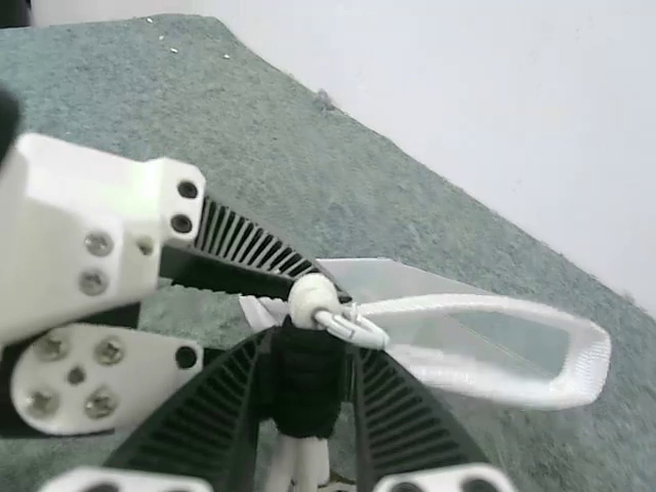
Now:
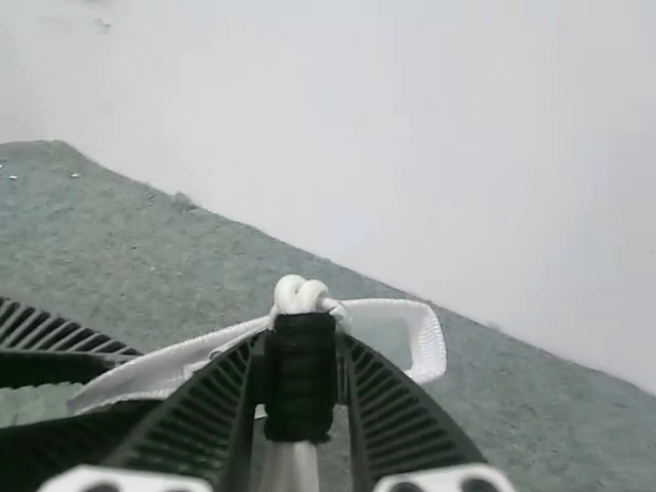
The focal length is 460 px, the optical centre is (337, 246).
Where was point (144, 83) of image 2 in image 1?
out of view
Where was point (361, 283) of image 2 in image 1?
[489, 219]
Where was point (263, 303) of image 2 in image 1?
[389, 220]
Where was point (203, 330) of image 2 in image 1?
[331, 234]
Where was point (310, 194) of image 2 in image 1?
[457, 114]
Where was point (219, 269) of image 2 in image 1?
[352, 176]
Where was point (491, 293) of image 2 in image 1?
[637, 261]
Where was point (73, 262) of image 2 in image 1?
[222, 143]
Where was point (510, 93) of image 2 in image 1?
out of view
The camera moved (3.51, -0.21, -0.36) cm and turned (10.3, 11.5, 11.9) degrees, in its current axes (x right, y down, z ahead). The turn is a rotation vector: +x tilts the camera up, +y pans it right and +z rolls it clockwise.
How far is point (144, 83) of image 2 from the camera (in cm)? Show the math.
In image 1: out of view, so can't triangulate
Estimated depth: about 57.4 cm
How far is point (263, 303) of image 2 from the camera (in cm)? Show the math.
In image 1: (389, 220)
Lens distortion: small
Corrected for the turn = (389, 220) rotated by (-10.3, -11.5, -11.9) degrees = (299, 302)
Shift in x = 299 - 263 = 36 px
Pixels from centre = 299 - 337 = -38 px
Depth = (focal length * move right - pixels from centre * move ahead) / shift = (460 * 3.51 - (-38) * (-0.36)) / 36 = (1614.6 - 13.68) / 36 = 1600.92 / 36 = 44.5 cm
